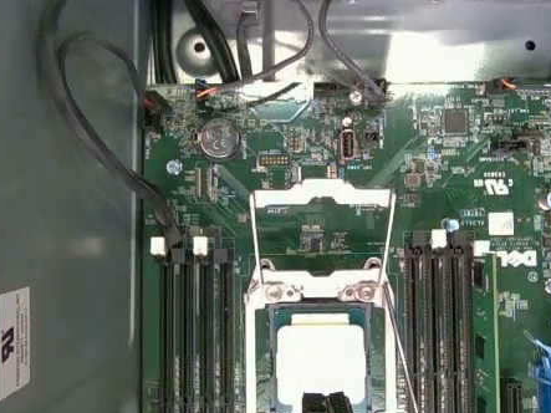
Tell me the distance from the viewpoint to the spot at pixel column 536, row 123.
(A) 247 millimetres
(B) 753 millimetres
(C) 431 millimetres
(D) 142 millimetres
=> A
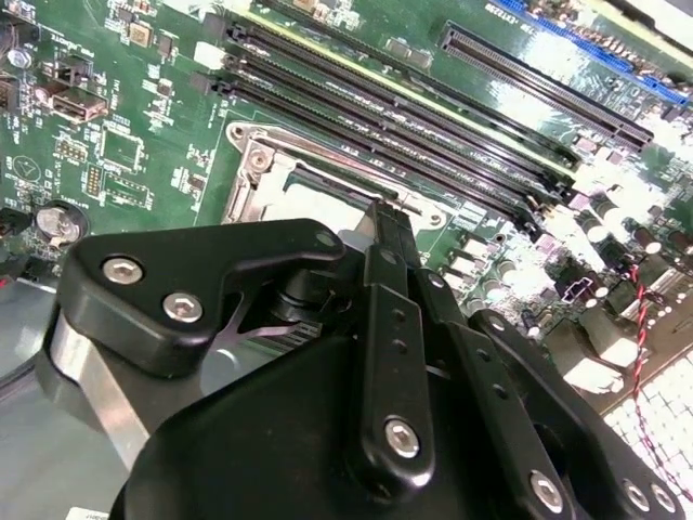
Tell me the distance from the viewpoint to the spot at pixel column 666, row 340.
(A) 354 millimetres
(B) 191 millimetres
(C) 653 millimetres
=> B
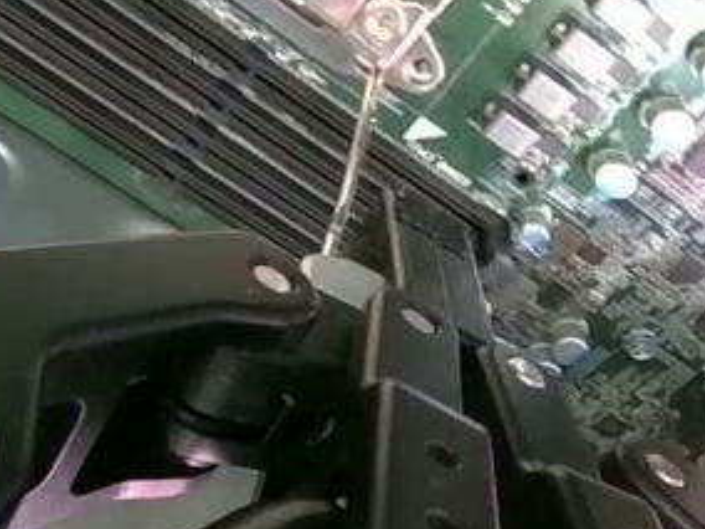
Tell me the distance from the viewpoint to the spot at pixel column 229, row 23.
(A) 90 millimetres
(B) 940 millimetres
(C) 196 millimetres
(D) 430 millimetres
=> C
